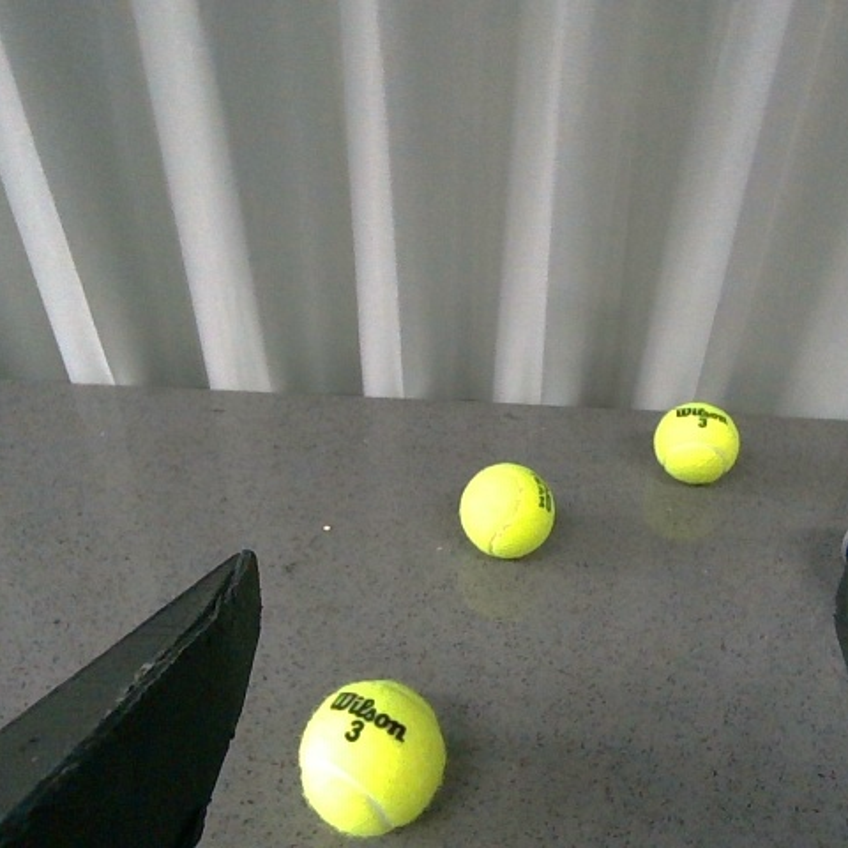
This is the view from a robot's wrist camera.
Seen from the camera, the yellow-green ball at x=507, y=507 lies at a depth of 48.0 centimeters.
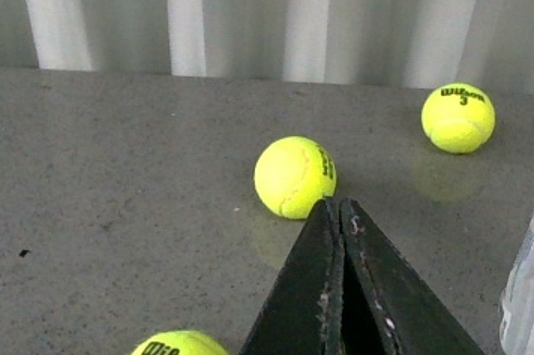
Seen from the camera, the yellow-green ball at x=458, y=117 lies at a depth of 56.6 centimeters.
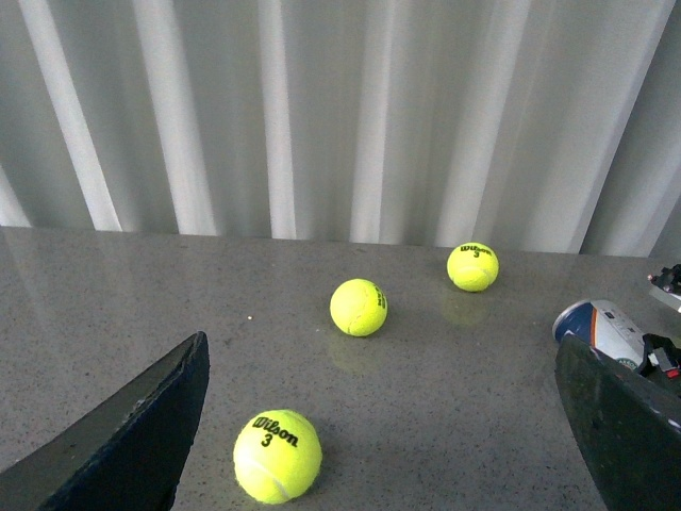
Seen from the camera, the can at x=597, y=322 lies at a depth of 41.6 centimeters.
